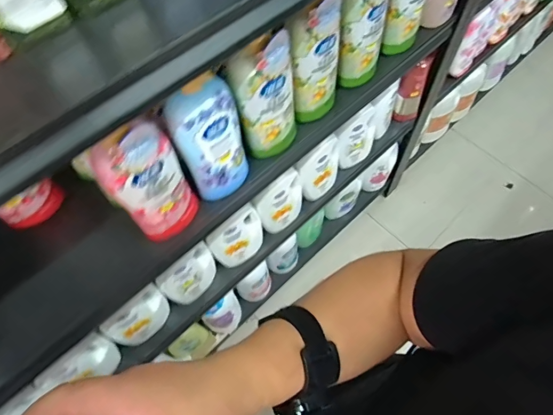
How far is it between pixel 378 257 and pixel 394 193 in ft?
4.293

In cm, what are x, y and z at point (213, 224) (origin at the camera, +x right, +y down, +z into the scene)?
(-13.3, 3.5, 85.8)

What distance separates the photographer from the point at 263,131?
68.4 cm

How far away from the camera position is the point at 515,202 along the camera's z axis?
5.424 ft

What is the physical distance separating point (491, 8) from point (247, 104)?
0.950 m

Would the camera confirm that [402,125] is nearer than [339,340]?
No

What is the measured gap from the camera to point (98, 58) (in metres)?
0.477

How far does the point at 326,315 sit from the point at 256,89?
1.221ft

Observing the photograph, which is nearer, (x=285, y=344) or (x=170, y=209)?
(x=285, y=344)

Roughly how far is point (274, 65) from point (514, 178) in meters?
1.508

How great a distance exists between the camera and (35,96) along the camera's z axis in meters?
0.473

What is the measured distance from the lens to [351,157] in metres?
1.100

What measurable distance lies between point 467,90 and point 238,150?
49.79 inches

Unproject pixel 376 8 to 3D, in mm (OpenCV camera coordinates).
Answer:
(170, -336, 677)

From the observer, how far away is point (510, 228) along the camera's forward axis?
1.626 m

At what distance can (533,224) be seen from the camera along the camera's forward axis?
5.281ft

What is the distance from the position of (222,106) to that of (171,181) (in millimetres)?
130

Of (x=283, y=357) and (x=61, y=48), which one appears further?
(x=61, y=48)

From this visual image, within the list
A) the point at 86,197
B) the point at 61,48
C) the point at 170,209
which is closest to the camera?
the point at 61,48

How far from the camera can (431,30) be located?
0.896m

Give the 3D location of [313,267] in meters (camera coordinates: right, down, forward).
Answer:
(0.148, 0.239, 1.625)

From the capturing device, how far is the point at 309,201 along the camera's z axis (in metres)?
1.088

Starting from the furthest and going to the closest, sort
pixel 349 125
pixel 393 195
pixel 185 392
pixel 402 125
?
1. pixel 393 195
2. pixel 402 125
3. pixel 349 125
4. pixel 185 392
